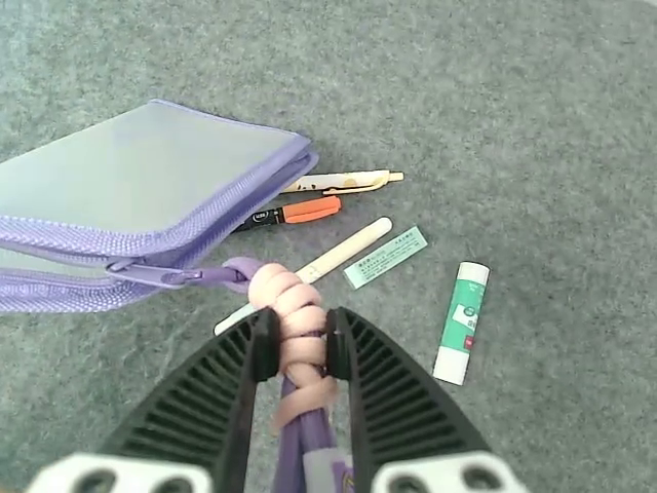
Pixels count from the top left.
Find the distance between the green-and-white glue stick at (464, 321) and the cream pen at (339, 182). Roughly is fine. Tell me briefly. ~5 inches
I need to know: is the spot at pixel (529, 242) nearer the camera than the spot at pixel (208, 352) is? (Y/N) N
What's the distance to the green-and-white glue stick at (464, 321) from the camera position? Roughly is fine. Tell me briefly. Depth: 12 inches.
